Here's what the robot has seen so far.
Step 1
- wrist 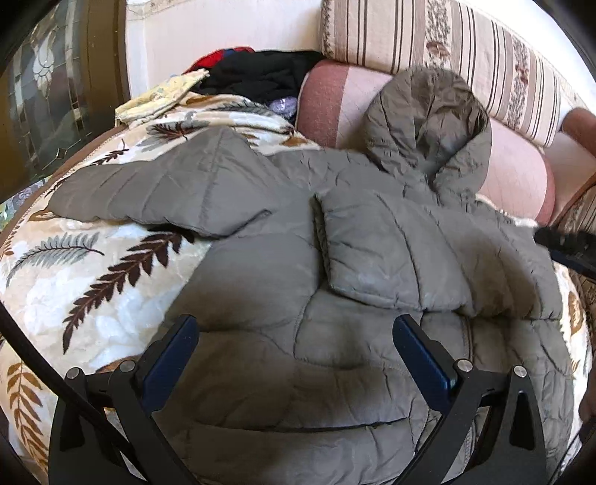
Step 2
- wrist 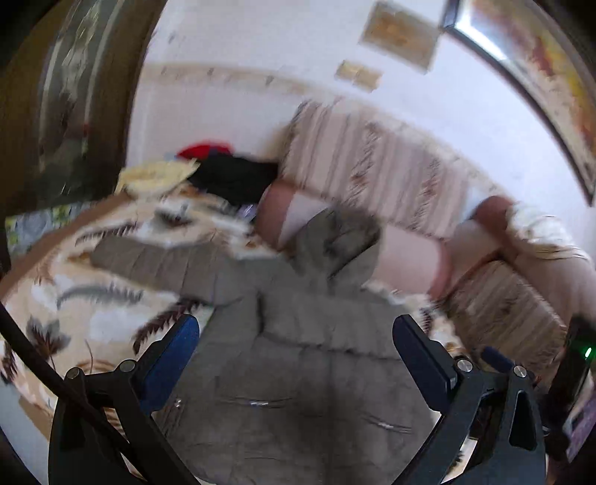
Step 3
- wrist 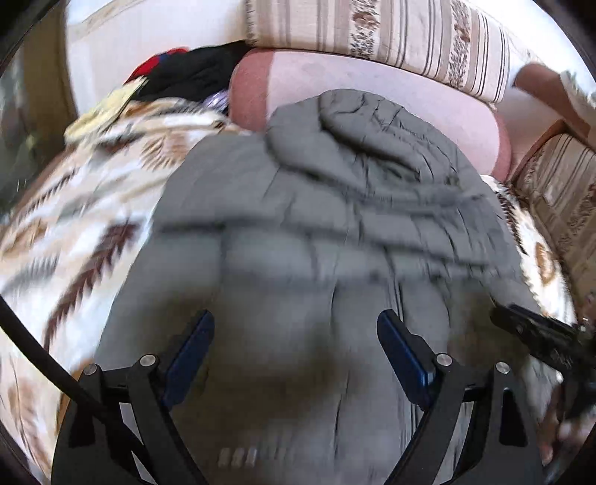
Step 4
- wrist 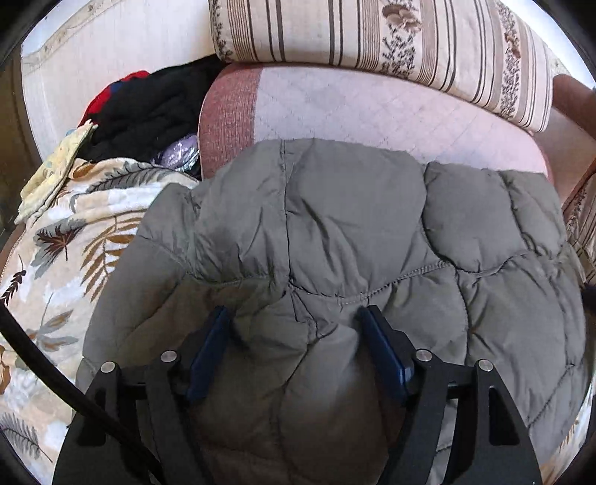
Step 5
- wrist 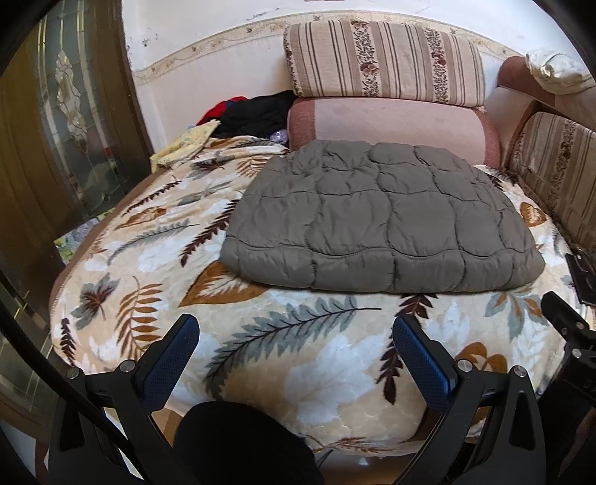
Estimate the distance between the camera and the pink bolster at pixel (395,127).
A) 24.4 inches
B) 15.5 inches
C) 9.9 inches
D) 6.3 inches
A
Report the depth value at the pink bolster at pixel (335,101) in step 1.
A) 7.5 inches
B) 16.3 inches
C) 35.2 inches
B
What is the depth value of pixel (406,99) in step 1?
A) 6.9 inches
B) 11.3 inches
B
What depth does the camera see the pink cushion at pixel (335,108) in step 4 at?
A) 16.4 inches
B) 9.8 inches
B
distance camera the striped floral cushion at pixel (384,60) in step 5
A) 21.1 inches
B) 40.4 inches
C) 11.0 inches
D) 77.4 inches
A
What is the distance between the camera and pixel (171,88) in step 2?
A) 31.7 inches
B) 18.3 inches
A
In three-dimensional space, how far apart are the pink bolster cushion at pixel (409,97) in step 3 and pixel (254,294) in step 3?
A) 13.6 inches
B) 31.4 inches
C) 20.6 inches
C
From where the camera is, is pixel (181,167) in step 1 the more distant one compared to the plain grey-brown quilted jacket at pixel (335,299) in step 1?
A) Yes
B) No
A
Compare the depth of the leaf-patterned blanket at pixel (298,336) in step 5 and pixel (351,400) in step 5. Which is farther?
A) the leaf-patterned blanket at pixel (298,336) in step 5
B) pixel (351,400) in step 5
A
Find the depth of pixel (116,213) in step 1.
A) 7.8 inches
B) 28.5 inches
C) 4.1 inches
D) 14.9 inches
A
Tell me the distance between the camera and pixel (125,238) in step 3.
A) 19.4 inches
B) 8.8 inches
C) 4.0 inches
B
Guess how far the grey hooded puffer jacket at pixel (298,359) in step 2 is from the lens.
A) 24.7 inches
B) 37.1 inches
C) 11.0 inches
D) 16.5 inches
D
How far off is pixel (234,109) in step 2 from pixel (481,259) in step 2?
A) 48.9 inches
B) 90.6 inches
A
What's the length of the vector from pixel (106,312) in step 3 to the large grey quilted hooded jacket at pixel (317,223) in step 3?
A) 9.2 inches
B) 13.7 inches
A
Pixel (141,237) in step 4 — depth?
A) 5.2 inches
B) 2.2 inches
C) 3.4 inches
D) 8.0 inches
A
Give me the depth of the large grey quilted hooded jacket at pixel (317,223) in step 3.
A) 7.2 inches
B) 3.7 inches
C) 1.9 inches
A
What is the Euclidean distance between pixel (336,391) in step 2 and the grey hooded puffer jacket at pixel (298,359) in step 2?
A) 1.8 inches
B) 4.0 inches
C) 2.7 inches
B
